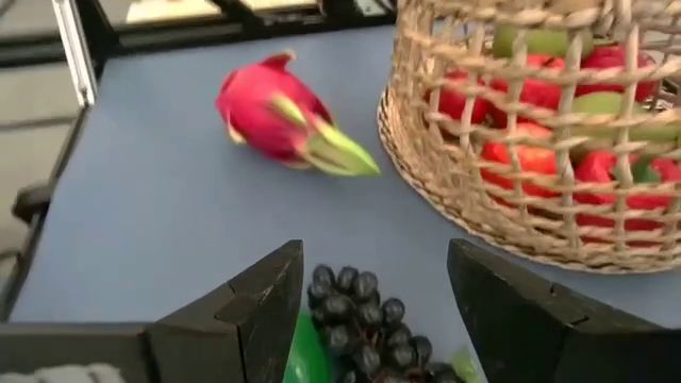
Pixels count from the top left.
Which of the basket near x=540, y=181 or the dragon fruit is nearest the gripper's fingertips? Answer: Go with the basket.
